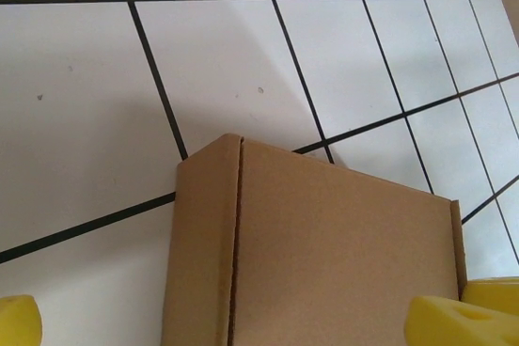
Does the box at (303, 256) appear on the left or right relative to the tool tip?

Right

